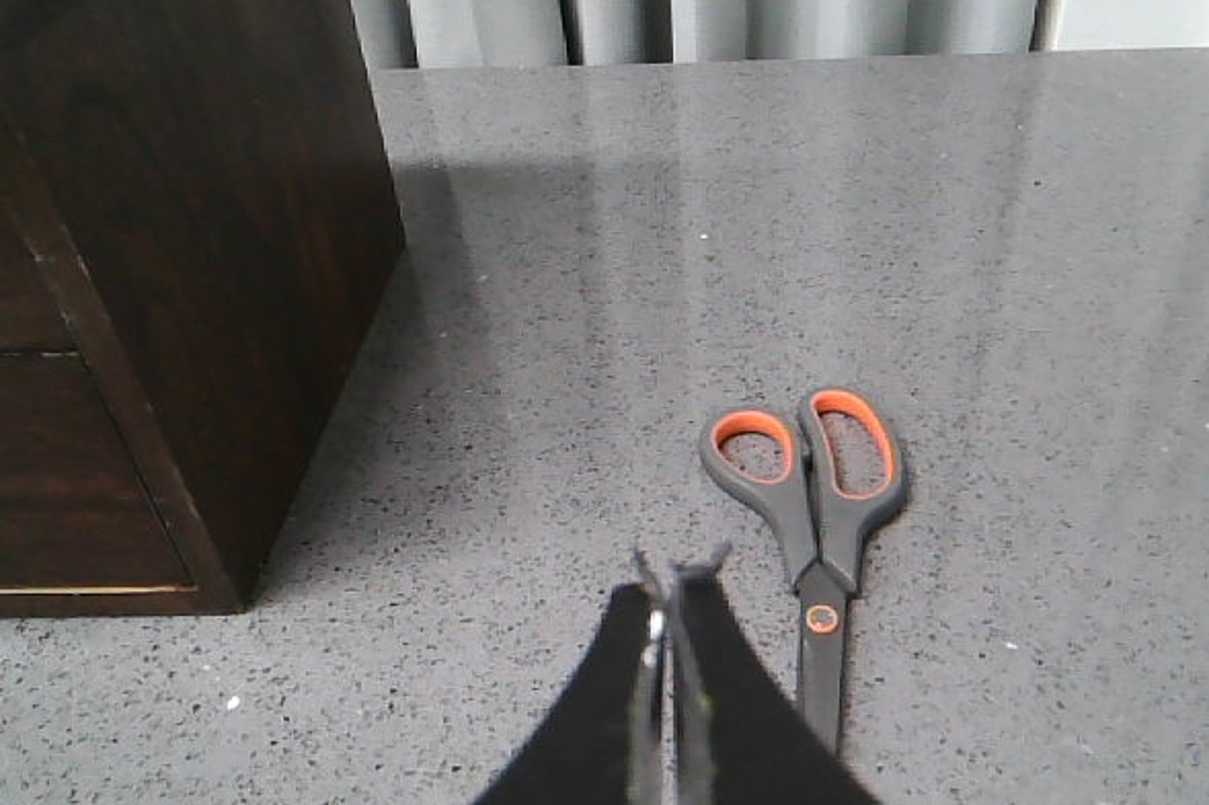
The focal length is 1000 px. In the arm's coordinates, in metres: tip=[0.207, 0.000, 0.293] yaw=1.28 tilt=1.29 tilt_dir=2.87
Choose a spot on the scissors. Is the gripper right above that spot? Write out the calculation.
Scissors: at (824, 524)
Going straight down, the gripper lands: below the picture
Offset right in the picture ≈ 0.045 m
Offset up in the picture ≈ 0.180 m
Picture right, in the arm's axes = (cos(yaw), sin(yaw)) = (cos(1.28), sin(1.28)) = (0.287, 0.958)
Picture up, in the arm's axes = (-sin(yaw), cos(yaw)) = (-0.958, 0.287)
Move = offset right * picture right + offset up * picture up = 0.045 * (0.287, 0.958) + 0.180 * (-0.958, 0.287) = (-0.160, 0.095) m
Target = tip + move = (0.207, 0.000) + (-0.160, 0.095) = (0.047, 0.095) m
Length of the move = sqrt((-0.160)^2 + 0.095^2) = 0.186 m
Lined up (within 0.02 m)? 0.186 >= 0.02, so no
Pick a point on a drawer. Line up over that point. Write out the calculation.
Drawer: at (79, 524)
Going straight down, the gripper lands: below the picture
Offset right in the picture ≈ -0.193 m
Offset up in the picture ≈ 0.157 m
Picture right, in the arm's axes = (cos(yaw), sin(yaw)) = (cos(1.28), sin(1.28)) = (0.287, 0.958)
Picture up, in the arm's axes = (-sin(yaw), cos(yaw)) = (-0.958, 0.287)
Move = offset right * picture right + offset up * picture up = -0.193 * (0.287, 0.958) + 0.157 * (-0.958, 0.287) = (-0.206, -0.140) m
Target = tip + move = (0.207, 0.000) + (-0.206, -0.140) = (0.001, -0.140) m
Length of the move = sqrt((-0.206)^2 + (-0.140)^2) = 0.249 m
Already lined up (within 0.02 m)? 0.249 >= 0.02, so no
